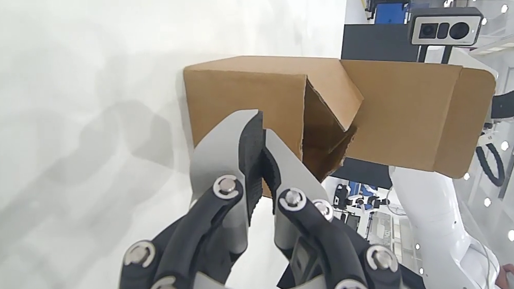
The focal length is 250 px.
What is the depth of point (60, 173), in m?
0.104
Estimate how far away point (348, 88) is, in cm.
16.9
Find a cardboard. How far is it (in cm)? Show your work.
Position in the image: (420, 116)
Edge pixels: (189, 113), (482, 126)
Size in the image = √((482 - 189)² + (126 - 113)²) = 293 px
True size ≈ 19.4 cm
Distance from the camera = focal length × true size / size in the image = 250 × 19.4 / 293 = 16.6 cm
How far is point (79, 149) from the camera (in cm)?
11.0
